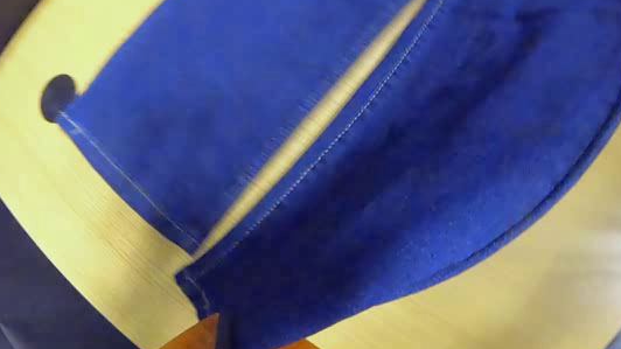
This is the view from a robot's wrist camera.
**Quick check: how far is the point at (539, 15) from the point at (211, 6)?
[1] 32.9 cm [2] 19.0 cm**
[2] 19.0 cm

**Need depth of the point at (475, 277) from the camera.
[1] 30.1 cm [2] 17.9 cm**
[2] 17.9 cm

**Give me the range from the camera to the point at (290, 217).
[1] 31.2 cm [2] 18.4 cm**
[2] 18.4 cm

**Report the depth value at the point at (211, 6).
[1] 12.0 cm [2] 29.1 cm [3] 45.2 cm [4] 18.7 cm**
[4] 18.7 cm

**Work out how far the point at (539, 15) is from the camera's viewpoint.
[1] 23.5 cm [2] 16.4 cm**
[2] 16.4 cm

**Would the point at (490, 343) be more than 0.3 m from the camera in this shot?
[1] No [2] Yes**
[1] No

